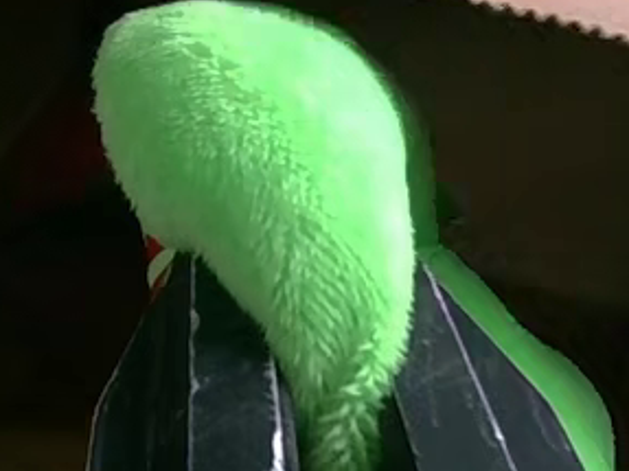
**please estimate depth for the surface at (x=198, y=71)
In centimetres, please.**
It's about 7.5 cm away.

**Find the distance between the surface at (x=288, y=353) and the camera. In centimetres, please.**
Roughly 6.5 cm.

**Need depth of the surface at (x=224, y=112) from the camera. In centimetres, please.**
Roughly 7.2 cm.

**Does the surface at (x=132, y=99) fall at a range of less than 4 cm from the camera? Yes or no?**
No.

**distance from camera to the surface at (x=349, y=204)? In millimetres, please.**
That's 69 mm.

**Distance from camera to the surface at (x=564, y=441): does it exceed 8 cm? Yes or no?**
No.

